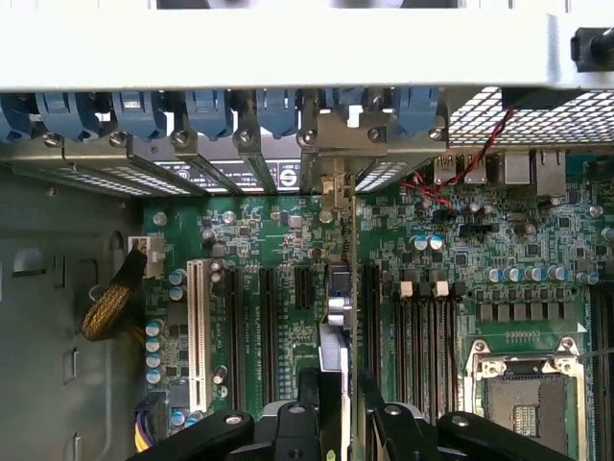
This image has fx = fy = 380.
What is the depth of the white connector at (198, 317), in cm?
21.5
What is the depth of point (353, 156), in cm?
12.4
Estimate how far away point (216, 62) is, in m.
0.08
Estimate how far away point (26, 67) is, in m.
0.08
